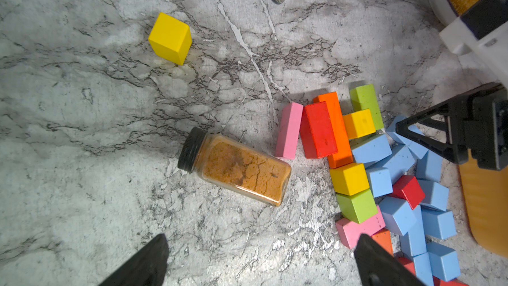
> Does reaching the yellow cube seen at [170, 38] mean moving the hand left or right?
left
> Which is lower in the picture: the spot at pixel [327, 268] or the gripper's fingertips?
the spot at pixel [327, 268]
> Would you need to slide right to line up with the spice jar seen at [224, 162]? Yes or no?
no
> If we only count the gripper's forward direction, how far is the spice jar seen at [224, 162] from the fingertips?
8.2 cm
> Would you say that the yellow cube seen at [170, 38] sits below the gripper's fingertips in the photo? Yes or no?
no
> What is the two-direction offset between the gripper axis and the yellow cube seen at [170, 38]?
left 8.5 cm, up 8.3 cm
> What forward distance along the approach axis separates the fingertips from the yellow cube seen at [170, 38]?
14.1 cm
